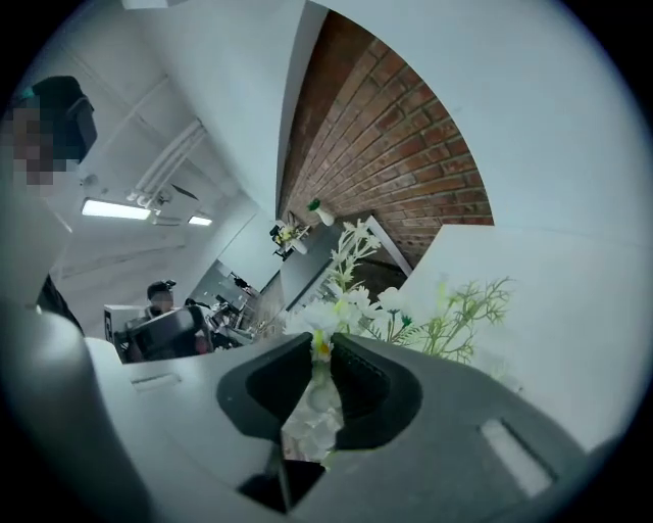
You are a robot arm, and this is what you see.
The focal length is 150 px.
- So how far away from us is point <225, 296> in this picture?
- About 4.976 metres.
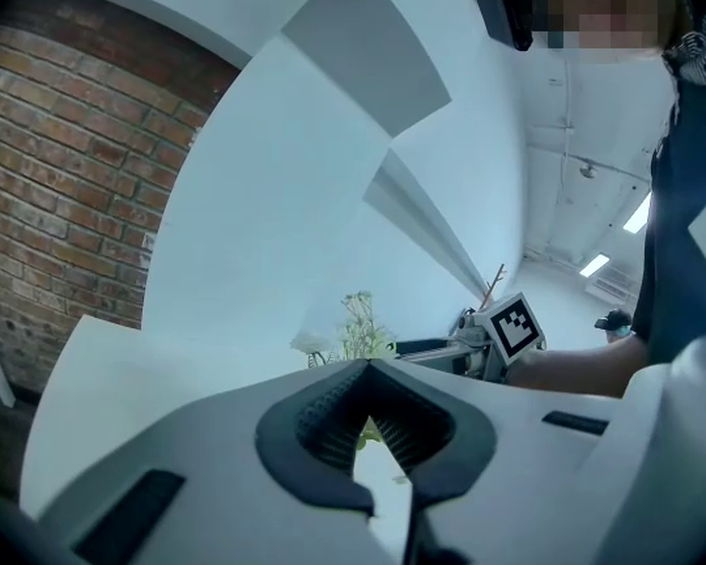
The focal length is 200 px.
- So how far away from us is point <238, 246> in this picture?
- About 0.400 metres.
